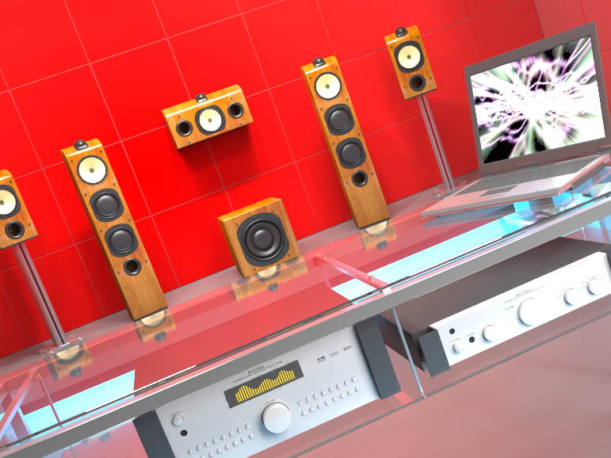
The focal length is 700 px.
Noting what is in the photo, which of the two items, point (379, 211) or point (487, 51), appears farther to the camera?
point (487, 51)

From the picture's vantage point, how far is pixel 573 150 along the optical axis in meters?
1.54

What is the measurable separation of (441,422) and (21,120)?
330 centimetres

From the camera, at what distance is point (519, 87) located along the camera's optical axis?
1.63 meters

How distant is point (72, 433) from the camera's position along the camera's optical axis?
1.06 m

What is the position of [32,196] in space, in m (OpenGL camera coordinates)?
(-1.68, 0.20, -4.34)

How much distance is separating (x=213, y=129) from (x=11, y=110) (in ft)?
3.98

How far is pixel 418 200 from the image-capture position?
460 centimetres

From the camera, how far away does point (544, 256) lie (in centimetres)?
140

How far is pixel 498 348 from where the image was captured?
128 cm

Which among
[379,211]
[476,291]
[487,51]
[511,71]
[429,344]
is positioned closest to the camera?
[429,344]

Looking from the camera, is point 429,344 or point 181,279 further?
point 181,279

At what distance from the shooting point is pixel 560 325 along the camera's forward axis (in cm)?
128

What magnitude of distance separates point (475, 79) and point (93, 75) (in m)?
3.21

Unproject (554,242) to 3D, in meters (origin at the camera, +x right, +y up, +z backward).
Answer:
(0.52, -0.03, -1.48)

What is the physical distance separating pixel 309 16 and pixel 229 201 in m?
1.32

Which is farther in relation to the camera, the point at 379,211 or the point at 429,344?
the point at 379,211

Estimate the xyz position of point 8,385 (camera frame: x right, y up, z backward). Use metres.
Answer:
(-0.61, -0.32, -1.44)

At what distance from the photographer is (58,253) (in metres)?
4.40

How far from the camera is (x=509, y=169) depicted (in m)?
1.67

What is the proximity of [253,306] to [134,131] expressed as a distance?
3336 mm

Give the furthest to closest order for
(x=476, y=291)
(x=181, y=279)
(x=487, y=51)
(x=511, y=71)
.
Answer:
(x=487, y=51), (x=181, y=279), (x=511, y=71), (x=476, y=291)

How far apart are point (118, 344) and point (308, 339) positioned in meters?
0.50
